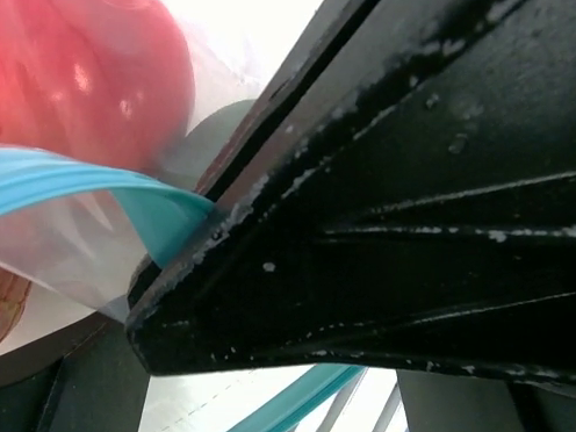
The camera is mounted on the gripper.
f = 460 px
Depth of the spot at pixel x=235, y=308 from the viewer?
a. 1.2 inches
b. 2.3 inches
b
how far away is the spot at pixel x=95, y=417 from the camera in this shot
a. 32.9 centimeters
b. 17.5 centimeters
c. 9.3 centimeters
c
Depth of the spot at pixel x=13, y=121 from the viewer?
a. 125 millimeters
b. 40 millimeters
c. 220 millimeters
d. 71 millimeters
a
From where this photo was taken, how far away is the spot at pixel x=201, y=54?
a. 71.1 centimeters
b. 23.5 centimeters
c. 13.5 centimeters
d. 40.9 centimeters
b
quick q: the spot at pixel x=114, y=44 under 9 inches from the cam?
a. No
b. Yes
b
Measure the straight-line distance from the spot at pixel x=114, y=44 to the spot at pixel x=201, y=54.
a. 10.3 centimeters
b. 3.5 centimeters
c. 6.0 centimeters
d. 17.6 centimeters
a
